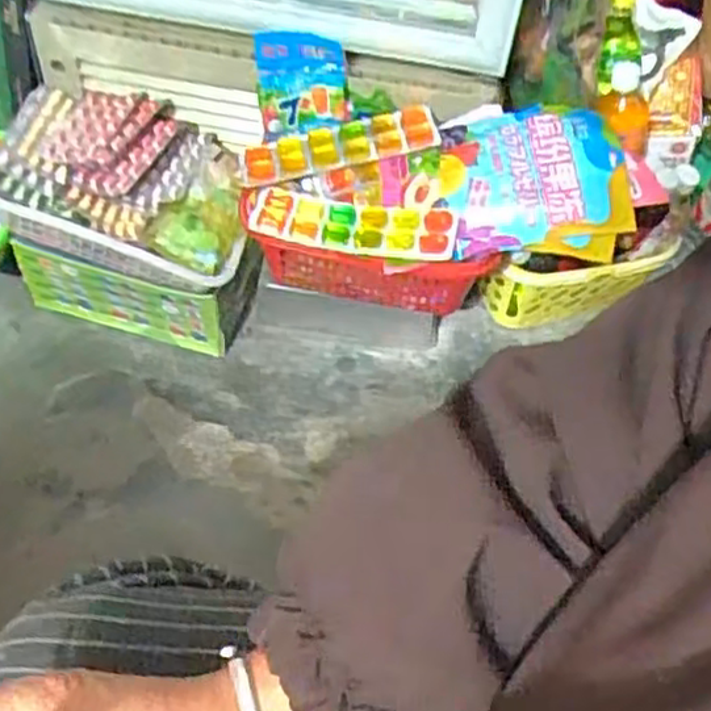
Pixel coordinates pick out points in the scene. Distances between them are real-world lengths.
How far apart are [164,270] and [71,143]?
16.2cm

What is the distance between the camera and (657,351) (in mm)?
320

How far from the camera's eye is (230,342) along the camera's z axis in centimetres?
102.1

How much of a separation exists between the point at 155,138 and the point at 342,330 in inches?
11.83

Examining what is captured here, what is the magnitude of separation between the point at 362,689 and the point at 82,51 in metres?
0.839

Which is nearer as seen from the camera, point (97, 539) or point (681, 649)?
point (681, 649)

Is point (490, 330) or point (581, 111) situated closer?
point (581, 111)

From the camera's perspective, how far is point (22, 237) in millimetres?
940

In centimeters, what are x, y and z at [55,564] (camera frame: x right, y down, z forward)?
(-28.8, 20.1, 84.1)

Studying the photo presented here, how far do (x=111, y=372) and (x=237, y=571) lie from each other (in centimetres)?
27.3

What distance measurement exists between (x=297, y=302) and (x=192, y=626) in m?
0.631

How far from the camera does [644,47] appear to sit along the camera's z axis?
0.990 meters

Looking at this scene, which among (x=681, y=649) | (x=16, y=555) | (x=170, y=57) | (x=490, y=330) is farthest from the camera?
(x=490, y=330)

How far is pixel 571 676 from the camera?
0.248 meters

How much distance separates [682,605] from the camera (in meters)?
0.217

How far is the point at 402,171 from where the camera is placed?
90.3 centimetres

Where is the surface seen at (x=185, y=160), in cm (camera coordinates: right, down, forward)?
(-18.5, -21.2, 96.3)

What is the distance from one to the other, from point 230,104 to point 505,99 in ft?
0.991

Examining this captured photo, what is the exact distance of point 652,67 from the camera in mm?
982

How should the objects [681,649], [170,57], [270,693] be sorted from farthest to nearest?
[170,57], [270,693], [681,649]

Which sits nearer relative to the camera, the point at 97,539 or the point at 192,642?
the point at 192,642

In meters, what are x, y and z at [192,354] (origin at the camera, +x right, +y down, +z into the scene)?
(-0.188, -0.001, 1.015)

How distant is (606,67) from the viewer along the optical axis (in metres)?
0.953
